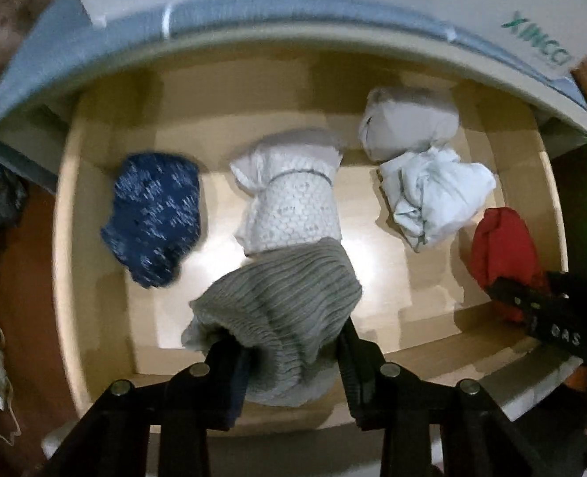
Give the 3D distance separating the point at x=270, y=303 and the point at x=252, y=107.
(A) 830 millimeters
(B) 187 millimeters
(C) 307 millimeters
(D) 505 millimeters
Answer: (B)
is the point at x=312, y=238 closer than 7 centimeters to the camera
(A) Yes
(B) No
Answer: (B)
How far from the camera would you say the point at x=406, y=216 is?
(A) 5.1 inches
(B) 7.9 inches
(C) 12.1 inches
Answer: (B)
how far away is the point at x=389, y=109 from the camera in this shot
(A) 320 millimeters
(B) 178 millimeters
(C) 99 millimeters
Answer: (B)
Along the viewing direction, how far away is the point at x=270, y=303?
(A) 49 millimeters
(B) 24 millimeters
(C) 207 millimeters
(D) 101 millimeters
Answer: (D)
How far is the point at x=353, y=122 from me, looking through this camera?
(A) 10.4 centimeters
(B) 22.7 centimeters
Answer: (B)
